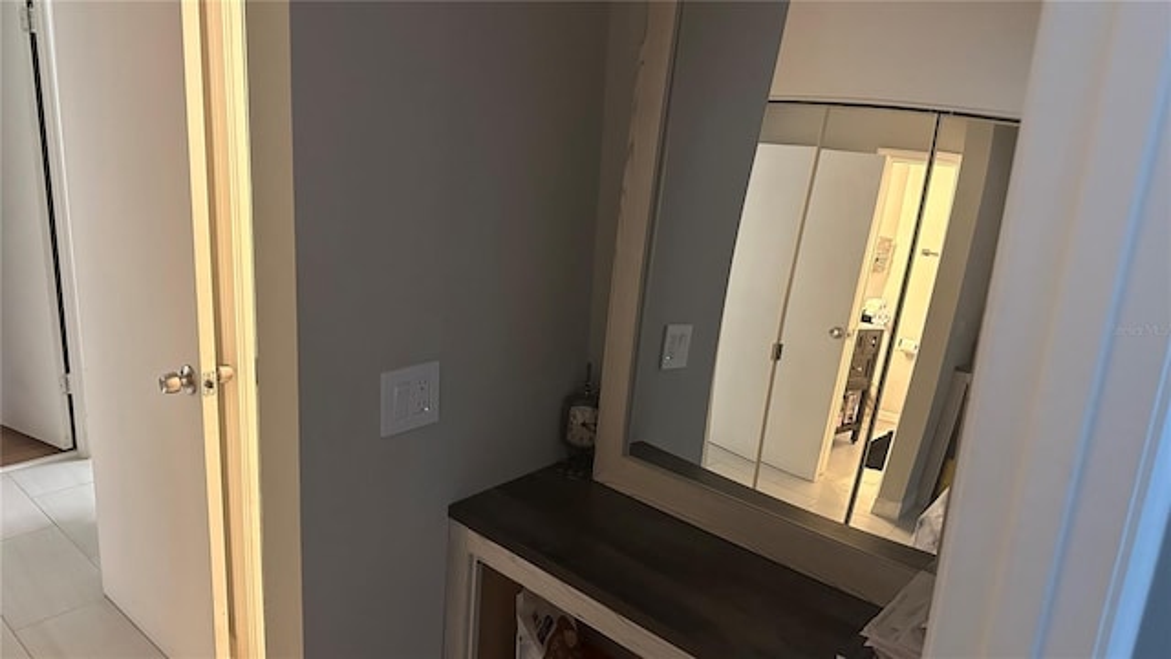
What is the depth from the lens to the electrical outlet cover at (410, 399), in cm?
129.7
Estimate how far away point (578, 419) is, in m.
1.605
